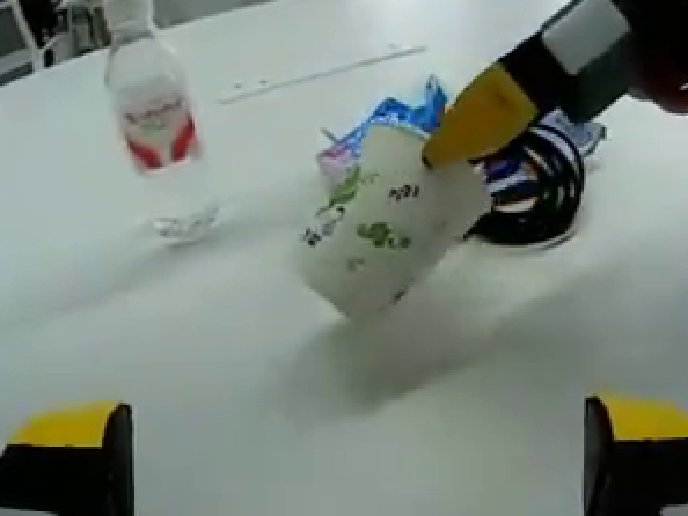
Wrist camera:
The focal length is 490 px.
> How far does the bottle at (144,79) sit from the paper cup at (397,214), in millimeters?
181
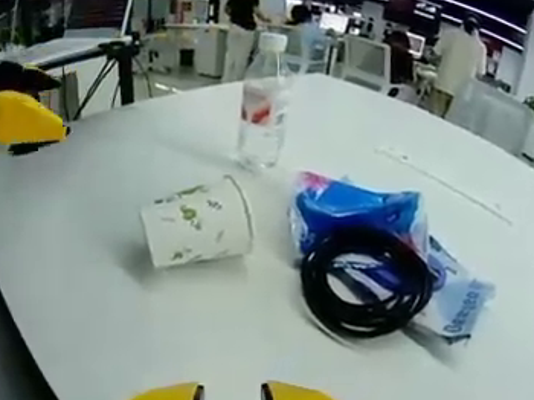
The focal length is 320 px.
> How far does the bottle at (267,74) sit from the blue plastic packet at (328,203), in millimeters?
168
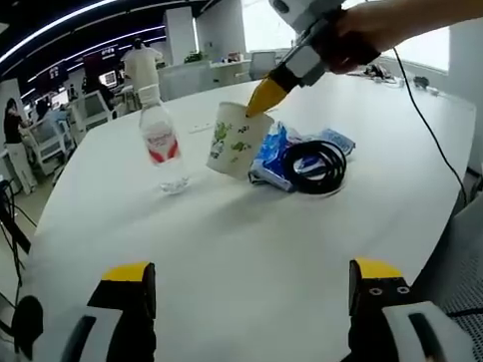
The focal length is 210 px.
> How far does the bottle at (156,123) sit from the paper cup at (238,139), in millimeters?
129
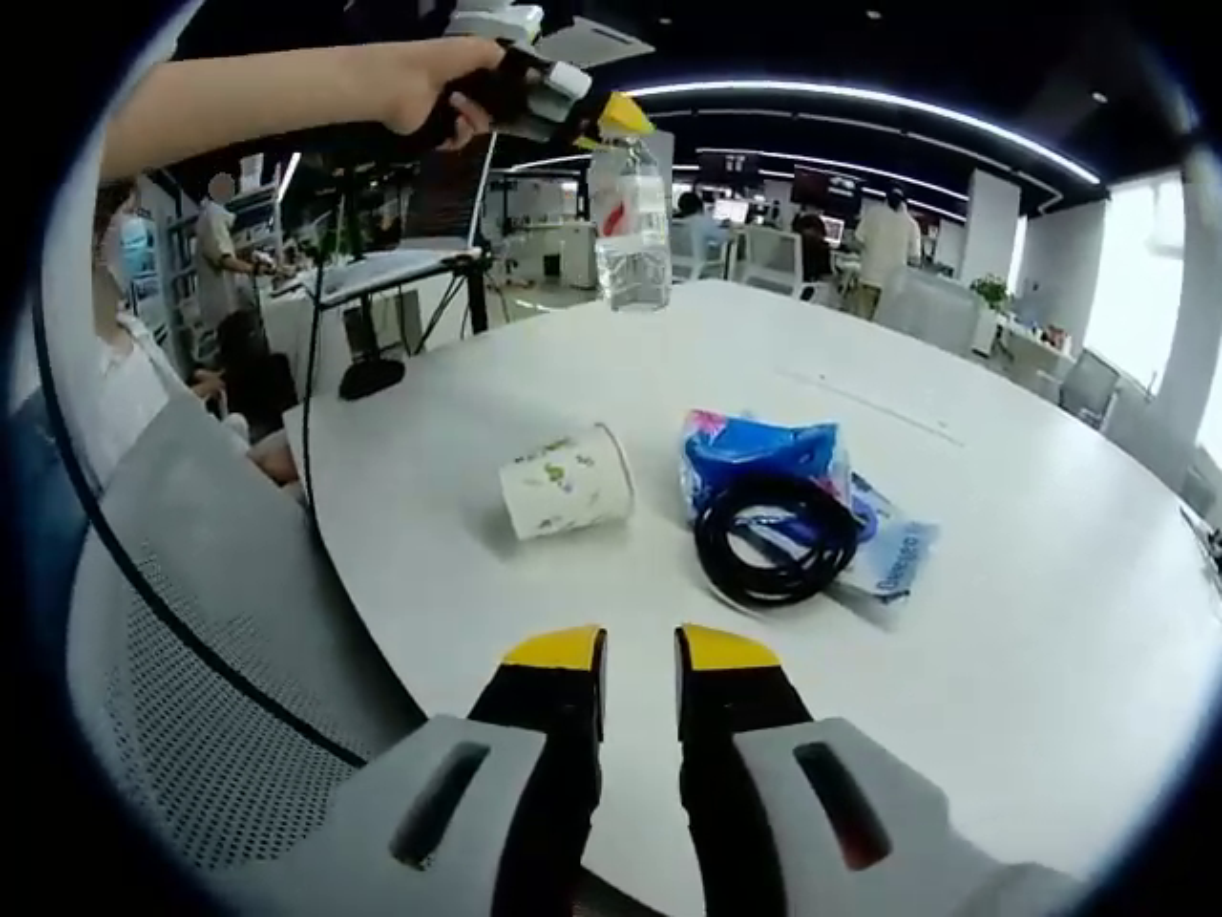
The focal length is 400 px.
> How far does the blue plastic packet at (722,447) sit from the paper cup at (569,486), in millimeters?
129
